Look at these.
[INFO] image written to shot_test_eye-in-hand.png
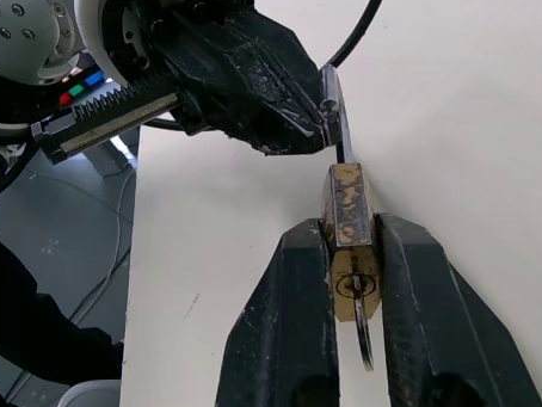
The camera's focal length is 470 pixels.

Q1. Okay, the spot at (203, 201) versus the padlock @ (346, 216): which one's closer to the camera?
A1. The padlock @ (346, 216).

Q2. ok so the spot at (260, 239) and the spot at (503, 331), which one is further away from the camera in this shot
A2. The spot at (260, 239).

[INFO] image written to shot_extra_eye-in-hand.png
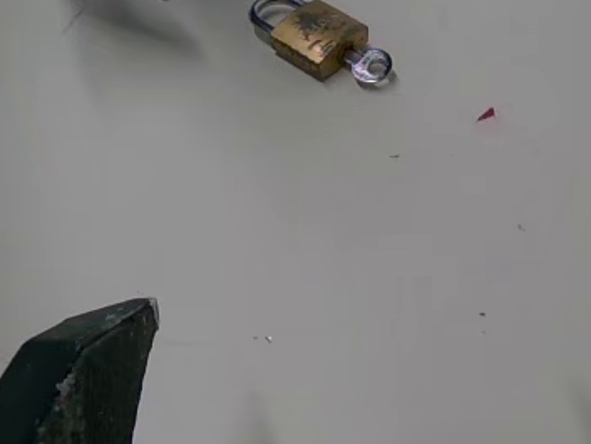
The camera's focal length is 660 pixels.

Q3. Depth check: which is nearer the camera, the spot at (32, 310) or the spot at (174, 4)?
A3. The spot at (32, 310).

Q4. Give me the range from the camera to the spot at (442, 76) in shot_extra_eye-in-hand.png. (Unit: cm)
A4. Around 22.0 cm.

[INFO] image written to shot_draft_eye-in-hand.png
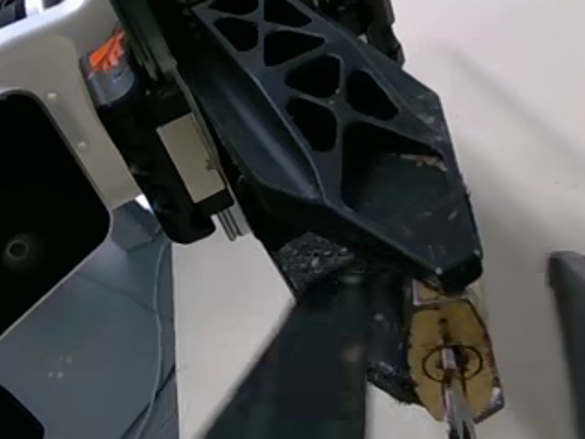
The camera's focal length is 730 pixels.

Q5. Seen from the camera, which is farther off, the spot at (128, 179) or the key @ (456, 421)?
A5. The spot at (128, 179).

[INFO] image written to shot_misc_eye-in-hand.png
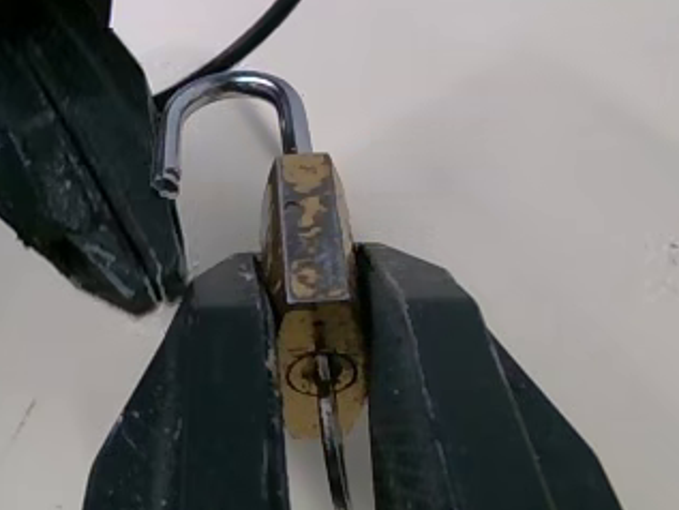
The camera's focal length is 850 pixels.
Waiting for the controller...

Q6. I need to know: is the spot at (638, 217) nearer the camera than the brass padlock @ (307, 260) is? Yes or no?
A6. No.

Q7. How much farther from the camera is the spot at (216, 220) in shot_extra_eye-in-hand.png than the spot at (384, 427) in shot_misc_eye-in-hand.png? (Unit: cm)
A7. 11.6 cm.

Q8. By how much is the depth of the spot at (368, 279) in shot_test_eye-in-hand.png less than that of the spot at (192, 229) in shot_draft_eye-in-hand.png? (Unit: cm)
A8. 7.4 cm.

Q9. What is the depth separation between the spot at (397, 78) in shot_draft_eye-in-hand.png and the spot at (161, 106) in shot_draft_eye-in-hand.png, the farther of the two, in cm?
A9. Around 4.0 cm.

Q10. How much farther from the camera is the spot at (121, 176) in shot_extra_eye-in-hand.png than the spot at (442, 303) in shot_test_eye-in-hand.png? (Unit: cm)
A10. 14.3 cm.

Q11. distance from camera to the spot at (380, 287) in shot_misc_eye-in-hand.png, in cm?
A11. Around 8.8 cm.

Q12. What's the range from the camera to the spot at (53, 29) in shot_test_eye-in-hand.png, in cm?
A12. Around 21.4 cm.

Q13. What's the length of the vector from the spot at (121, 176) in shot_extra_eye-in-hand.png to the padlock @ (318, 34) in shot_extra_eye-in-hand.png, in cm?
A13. Around 8.1 cm.

